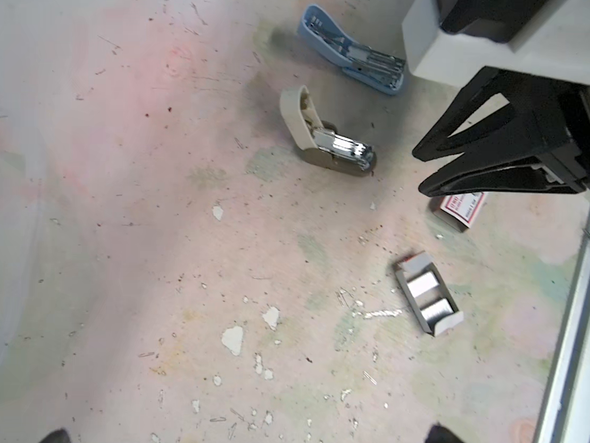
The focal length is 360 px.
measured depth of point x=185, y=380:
27 centimeters.
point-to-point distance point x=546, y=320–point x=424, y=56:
29 centimeters.
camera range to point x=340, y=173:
33 centimeters.
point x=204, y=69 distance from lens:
33 centimeters.
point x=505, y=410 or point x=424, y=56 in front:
Point x=424, y=56.
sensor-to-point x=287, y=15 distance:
36 centimeters.
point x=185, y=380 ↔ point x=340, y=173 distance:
21 centimeters.
